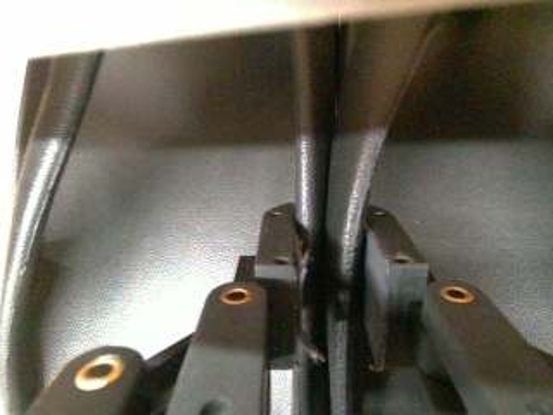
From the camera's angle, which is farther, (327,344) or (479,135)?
(479,135)

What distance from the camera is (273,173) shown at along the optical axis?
0.532ft

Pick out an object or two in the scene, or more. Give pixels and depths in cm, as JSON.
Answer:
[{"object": "slippers", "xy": [315, 173], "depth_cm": 10.1}]

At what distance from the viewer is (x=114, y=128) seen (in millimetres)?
180

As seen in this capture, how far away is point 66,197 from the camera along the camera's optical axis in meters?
0.179

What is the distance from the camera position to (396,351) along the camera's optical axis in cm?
8.1

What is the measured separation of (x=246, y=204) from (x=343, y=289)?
0.249 feet

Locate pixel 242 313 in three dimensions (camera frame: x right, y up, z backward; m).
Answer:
(-0.006, -0.019, -0.069)

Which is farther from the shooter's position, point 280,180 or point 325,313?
point 280,180

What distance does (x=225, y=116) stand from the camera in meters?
0.171

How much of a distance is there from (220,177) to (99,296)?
0.076m

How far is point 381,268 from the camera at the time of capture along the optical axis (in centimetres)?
8.3

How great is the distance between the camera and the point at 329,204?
0.331 feet

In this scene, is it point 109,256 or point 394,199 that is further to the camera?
point 109,256

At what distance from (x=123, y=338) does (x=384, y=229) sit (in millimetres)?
128

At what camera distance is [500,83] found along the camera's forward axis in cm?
14.9

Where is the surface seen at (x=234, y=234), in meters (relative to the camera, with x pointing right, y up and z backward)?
(-0.018, -0.011, -0.159)
